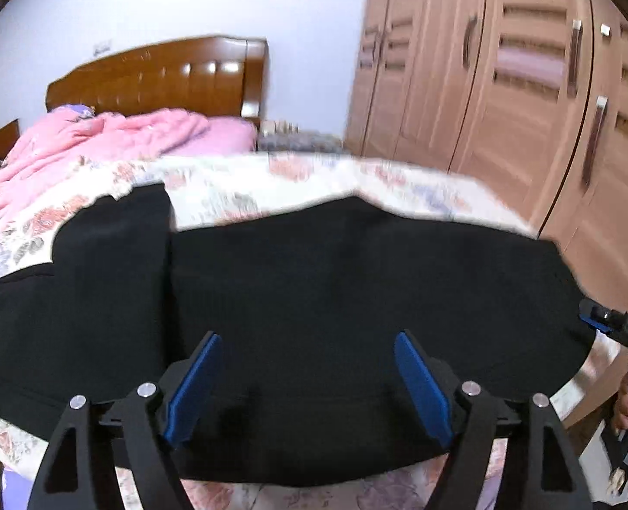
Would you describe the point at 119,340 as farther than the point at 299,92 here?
No

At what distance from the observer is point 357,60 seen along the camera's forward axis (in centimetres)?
143.2

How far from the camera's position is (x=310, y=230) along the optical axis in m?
0.28

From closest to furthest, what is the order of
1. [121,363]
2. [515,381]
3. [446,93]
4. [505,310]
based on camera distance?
[121,363], [515,381], [505,310], [446,93]

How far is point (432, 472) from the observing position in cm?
12.0

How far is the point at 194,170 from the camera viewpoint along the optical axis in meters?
0.44

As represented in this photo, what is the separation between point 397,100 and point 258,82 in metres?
0.90

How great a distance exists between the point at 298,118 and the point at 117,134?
1.18 meters

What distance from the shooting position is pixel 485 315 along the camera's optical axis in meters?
0.23

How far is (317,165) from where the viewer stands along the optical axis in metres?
0.50

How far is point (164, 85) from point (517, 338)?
1937mm

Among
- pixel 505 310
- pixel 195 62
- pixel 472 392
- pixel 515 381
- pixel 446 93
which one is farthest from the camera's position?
pixel 195 62

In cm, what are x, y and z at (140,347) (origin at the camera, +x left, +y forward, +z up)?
(11.3, 14.1, -5.9)

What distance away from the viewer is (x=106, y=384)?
11.4 cm

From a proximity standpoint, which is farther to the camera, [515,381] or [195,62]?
[195,62]

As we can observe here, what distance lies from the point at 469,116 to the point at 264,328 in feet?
2.75

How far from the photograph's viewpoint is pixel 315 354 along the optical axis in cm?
18.2

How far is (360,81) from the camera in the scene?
1429 millimetres

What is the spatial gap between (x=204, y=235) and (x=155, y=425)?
8.71 inches

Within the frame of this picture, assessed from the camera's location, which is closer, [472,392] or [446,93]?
[472,392]

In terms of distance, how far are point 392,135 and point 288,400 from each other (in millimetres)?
1234

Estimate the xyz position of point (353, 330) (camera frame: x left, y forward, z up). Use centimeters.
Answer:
(-3.1, 20.1, -5.8)

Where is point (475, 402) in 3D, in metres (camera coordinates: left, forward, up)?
(-0.050, 0.063, -0.045)
